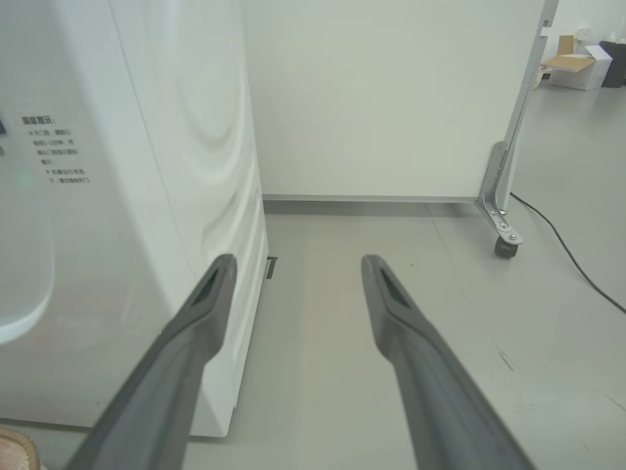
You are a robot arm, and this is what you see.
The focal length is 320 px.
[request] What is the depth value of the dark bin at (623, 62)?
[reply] ~121.6 inches
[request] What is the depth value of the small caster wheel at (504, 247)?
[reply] ~32.9 inches
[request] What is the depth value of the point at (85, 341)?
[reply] ~12.3 inches
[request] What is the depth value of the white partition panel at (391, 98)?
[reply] ~32.7 inches
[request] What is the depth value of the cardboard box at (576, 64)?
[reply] ~127.0 inches
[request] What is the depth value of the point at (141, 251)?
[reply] ~9.6 inches
